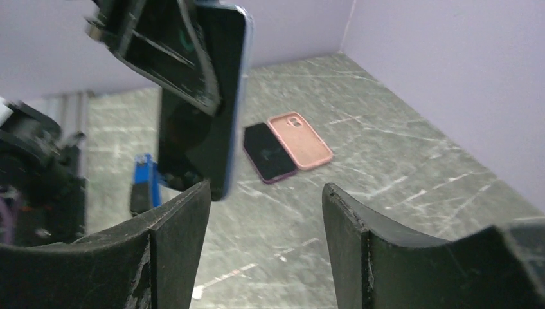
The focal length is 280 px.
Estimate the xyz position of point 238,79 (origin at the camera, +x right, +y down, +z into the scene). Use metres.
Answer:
(-0.028, -0.053, 0.201)

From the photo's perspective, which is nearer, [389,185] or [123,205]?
[123,205]

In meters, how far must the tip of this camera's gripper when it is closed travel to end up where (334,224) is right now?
0.045

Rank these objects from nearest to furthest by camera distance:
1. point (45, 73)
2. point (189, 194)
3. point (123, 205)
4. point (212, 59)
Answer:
1. point (189, 194)
2. point (212, 59)
3. point (123, 205)
4. point (45, 73)

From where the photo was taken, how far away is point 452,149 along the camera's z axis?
57.9 cm

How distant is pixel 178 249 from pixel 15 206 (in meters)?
0.478

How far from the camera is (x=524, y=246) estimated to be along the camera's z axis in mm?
33

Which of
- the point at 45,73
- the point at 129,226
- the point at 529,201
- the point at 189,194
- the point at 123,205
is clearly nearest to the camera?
the point at 129,226

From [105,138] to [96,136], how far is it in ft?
0.068

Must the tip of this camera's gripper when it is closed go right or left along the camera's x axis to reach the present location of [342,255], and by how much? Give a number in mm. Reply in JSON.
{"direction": "right", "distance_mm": 30}

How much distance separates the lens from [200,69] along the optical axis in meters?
0.203

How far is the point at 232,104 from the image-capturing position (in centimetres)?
20.6

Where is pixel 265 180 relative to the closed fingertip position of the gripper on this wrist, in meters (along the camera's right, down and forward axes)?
(-0.016, 0.029, 0.342)

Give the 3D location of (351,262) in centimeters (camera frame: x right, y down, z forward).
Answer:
(2.4, 3.6, 9.2)

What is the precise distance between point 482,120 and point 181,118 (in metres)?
0.574

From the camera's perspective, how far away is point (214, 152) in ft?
0.715

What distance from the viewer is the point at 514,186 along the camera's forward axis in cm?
51.3

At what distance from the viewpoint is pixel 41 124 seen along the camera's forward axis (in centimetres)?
37.8

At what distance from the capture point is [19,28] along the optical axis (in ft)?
1.713

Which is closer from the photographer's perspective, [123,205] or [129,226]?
[129,226]

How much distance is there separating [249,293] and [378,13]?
71.1 cm

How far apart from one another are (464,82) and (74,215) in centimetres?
73.4

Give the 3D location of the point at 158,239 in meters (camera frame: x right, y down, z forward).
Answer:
(-0.037, 0.027, 0.086)

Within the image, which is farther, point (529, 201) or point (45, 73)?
point (45, 73)

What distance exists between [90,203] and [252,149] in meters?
0.283

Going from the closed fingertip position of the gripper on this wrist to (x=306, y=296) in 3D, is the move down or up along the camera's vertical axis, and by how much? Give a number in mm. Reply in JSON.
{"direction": "down", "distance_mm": 170}

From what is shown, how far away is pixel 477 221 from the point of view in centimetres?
46.1
